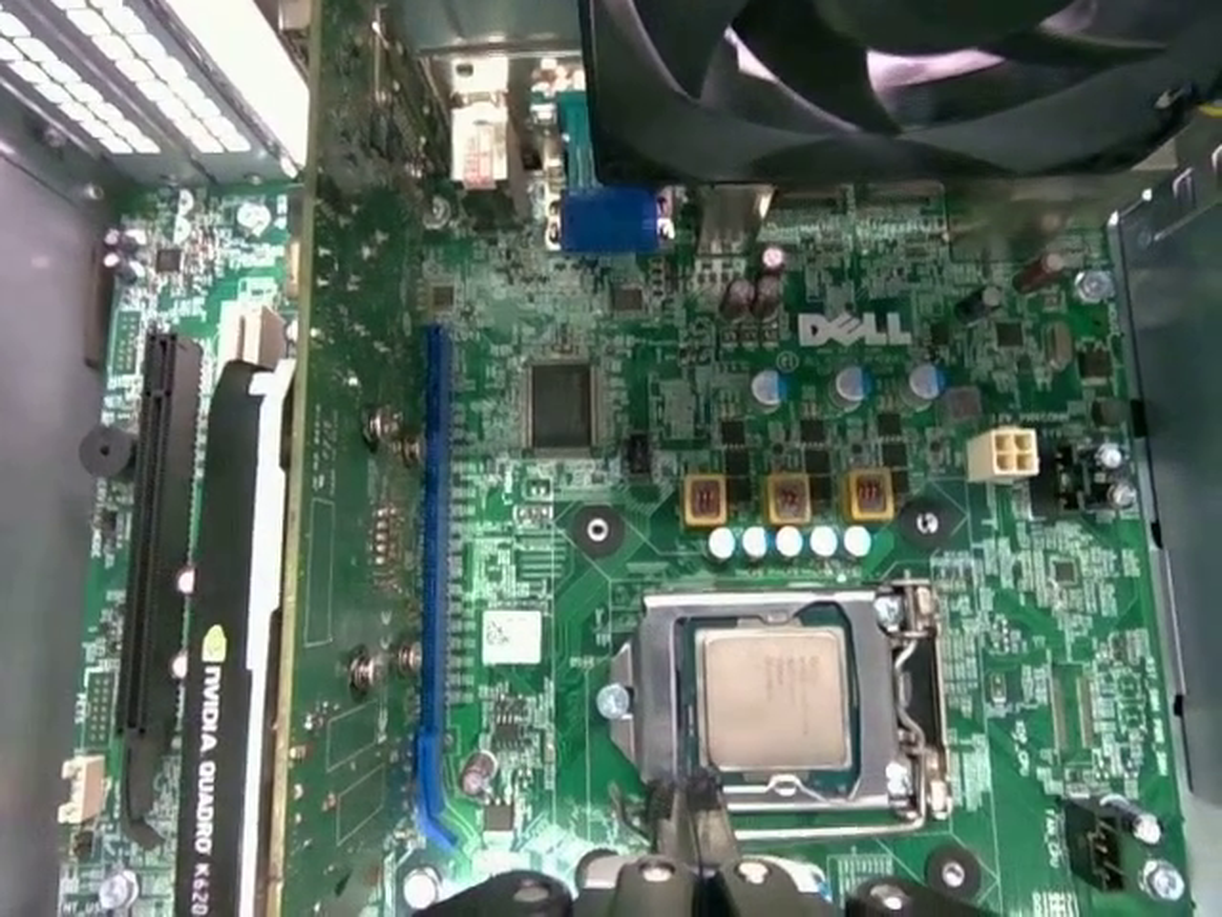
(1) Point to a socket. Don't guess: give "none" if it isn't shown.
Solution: <898, 705>
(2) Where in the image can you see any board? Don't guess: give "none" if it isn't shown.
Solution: <556, 765>
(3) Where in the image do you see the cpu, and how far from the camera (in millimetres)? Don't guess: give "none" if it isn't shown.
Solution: <776, 698>, 161 millimetres
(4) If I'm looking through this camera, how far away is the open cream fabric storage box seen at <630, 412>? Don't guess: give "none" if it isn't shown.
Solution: none
